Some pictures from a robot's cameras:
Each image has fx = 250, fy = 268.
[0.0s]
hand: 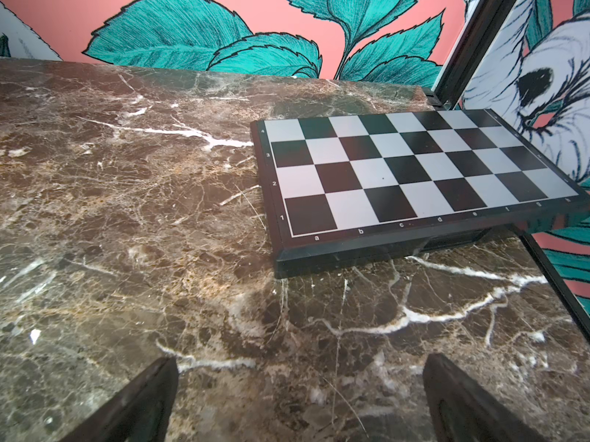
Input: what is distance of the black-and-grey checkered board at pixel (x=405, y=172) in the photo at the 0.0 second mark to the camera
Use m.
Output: 0.217 m.
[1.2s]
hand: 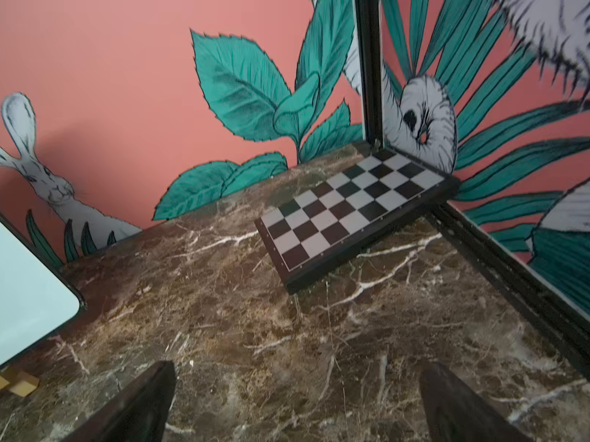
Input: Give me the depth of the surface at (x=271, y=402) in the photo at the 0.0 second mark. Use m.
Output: 0.137 m.
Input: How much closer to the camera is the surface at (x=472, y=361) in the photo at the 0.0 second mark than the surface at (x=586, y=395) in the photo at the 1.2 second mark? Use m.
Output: 0.036 m.
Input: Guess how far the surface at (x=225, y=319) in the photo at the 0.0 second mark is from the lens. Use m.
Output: 0.161 m.
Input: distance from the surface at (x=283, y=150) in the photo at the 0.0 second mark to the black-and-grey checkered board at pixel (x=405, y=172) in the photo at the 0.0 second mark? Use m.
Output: 0.108 m.
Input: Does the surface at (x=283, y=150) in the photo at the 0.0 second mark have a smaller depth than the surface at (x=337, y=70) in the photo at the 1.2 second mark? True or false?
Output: True.
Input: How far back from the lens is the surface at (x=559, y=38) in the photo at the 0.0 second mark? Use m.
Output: 0.274 m.
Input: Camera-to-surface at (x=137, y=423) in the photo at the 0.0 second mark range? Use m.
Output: 0.073 m.
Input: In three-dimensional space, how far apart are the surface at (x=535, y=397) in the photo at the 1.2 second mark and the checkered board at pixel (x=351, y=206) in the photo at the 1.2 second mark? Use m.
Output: 0.262 m.
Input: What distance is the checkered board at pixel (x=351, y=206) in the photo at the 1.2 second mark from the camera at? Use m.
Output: 0.378 m.
